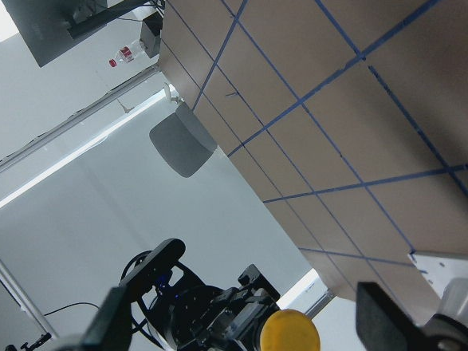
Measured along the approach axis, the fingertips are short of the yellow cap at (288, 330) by 4.1 in.
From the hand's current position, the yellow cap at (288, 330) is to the right.
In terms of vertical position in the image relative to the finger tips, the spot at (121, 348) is further down.
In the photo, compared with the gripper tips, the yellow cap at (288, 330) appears lower.
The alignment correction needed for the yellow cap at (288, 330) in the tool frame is 1.6 in right and 3.1 in down.
